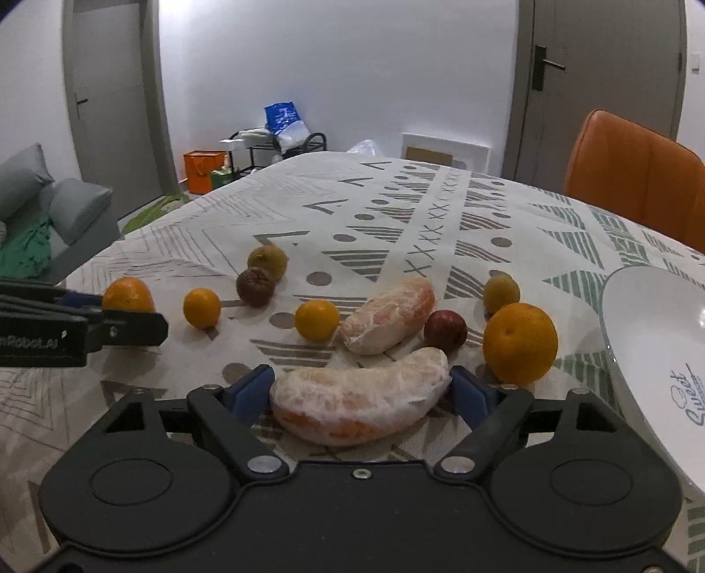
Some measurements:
Relative to the camera, point (379, 429) sits at a depth of 12 centimetres.
Point (255, 155) lies at roughly 203 centimetres from the camera.
The z-distance from the camera to point (599, 464) is 5 centimetres.
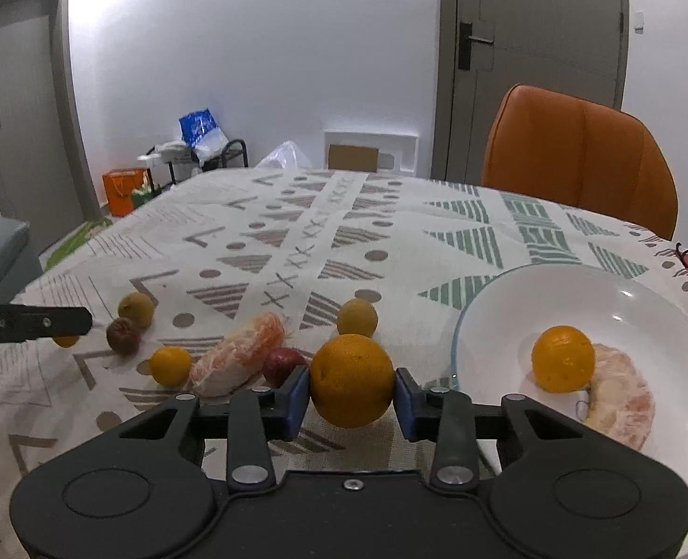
Relative to the camera, point (166, 413) sits at a depth of 8 centimetres.
Point (505, 150) lies at roughly 55 centimetres from the camera.
The z-distance from the camera to point (496, 364) is 17 centimetres.
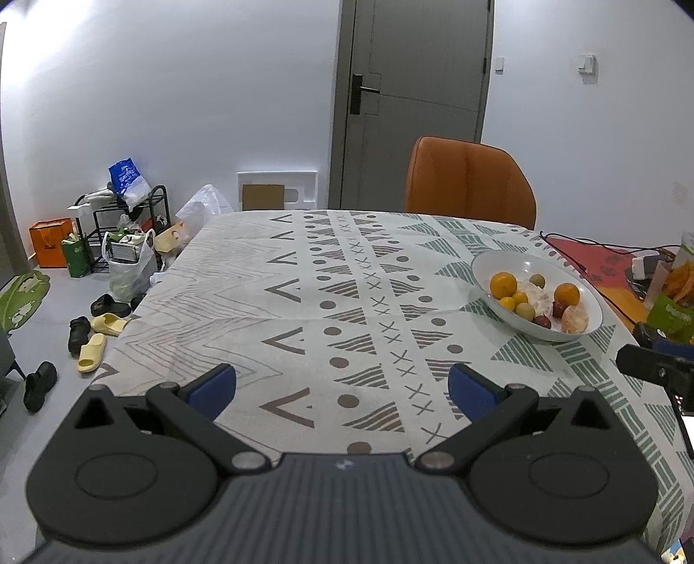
Relative to the camera, point (316, 172) sits at a depth of 176 centimetres.
Point (531, 251) lies at roughly 57 centimetres from the camera.
The z-distance from the camera to point (117, 274) is 144 centimetres.
